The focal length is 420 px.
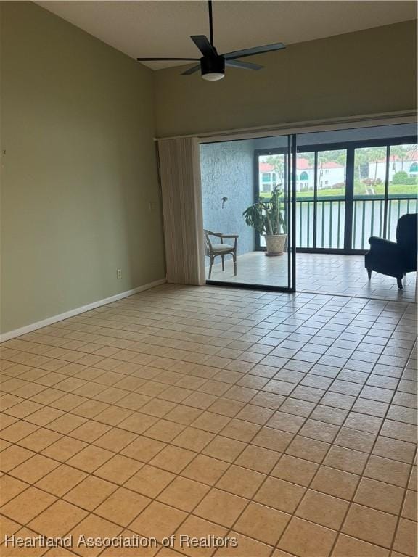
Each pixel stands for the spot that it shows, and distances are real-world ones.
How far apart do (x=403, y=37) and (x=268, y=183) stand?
2.27 meters

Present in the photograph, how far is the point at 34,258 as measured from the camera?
4.12 meters

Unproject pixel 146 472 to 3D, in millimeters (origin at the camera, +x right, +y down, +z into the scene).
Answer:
(-300, 940, 2018)

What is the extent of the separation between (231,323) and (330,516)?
2.57 meters

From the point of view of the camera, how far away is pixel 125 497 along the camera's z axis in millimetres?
1850

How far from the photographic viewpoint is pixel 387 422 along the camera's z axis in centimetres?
235

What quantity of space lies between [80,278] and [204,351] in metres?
1.96

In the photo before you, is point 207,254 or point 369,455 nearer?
point 369,455

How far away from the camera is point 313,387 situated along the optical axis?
9.17 feet

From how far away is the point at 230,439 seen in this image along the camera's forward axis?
2.26 metres

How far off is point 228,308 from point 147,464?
2783mm

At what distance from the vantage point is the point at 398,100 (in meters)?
4.39

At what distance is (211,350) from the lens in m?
3.50

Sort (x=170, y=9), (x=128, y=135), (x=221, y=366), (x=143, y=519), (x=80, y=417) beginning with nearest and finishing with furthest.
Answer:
(x=143, y=519) → (x=80, y=417) → (x=221, y=366) → (x=170, y=9) → (x=128, y=135)

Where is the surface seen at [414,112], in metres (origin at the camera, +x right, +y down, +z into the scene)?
(2.12, -1.71, 4.30)

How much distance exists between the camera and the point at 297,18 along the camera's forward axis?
13.7 ft

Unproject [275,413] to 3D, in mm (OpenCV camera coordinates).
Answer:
(400, 810, 2508)

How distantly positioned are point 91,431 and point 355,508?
1437 millimetres

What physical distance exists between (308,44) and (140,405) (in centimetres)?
429

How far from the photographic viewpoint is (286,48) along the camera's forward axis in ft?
15.7

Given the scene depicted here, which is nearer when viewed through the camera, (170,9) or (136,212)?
(170,9)

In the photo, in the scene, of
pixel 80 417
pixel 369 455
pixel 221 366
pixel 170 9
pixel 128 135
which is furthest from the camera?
pixel 128 135

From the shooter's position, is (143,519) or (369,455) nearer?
(143,519)
